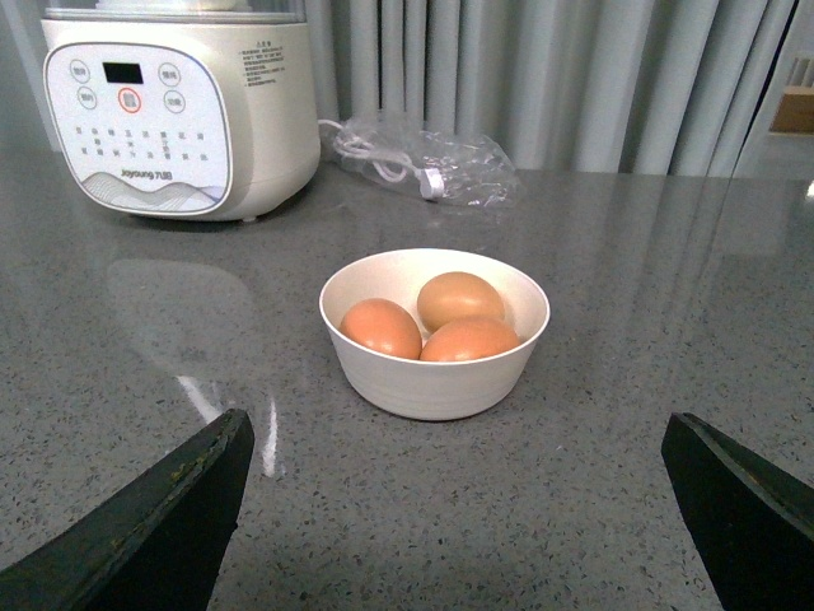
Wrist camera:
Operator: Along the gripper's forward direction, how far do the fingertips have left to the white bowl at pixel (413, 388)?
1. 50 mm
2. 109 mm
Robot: 2
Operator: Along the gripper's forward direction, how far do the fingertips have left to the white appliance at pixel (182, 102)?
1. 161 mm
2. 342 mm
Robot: 2
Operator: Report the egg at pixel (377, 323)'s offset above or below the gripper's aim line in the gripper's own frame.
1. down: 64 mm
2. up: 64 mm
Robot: 1
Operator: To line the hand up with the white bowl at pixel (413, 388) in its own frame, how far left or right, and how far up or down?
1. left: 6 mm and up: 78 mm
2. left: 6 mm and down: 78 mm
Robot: 2
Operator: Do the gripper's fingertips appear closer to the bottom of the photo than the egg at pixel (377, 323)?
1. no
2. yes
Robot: 2
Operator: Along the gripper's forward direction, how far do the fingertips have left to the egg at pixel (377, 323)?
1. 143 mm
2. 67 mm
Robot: 1
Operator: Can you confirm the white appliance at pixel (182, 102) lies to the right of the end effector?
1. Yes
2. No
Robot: 2
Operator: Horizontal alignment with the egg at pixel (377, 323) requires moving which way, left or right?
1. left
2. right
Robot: 1
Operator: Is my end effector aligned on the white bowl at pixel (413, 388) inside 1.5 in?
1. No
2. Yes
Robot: 1
